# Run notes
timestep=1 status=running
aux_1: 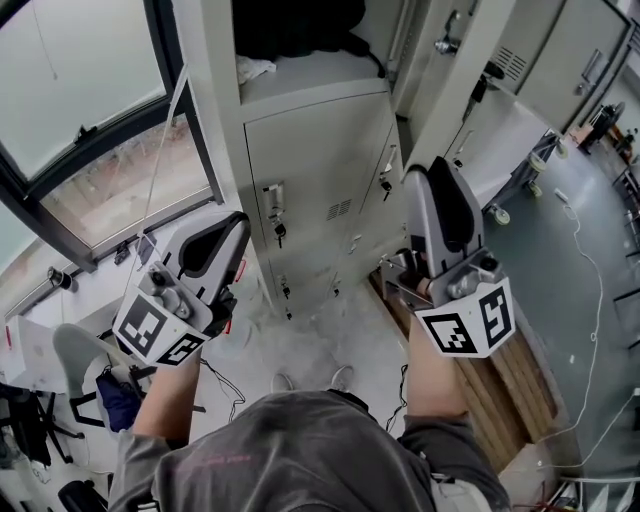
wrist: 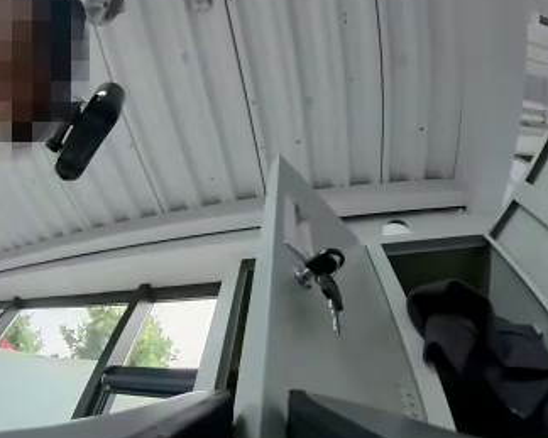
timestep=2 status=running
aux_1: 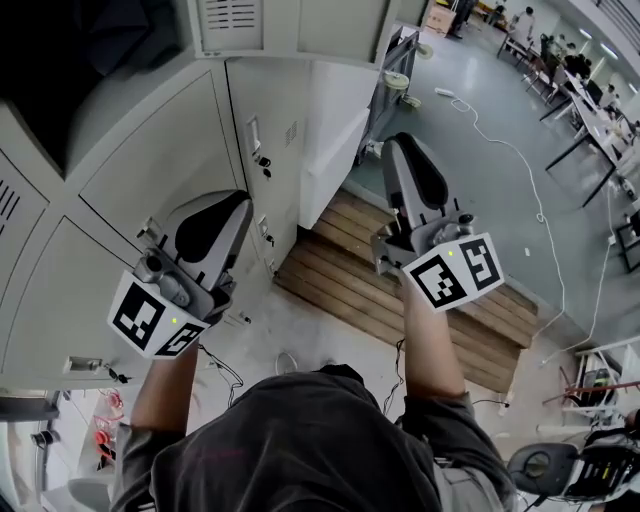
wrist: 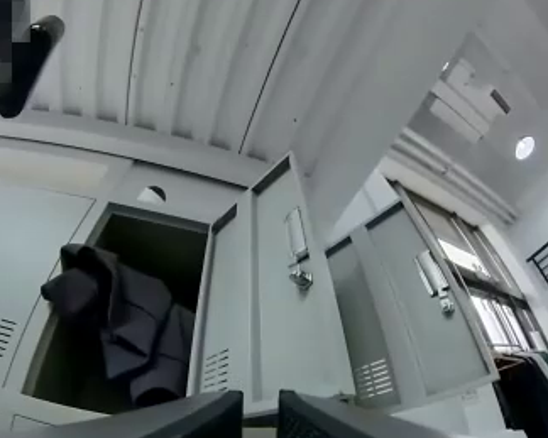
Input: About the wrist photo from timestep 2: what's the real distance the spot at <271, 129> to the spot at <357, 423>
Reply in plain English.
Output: About 5.5 feet, straight-line.
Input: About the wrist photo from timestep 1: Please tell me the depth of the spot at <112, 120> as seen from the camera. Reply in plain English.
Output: About 0.7 feet from the camera.
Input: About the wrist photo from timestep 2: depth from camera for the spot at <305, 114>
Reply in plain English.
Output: It's roughly 5.1 feet from the lens.
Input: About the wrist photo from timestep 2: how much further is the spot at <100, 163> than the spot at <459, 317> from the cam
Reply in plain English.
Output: Something like 3.1 feet.
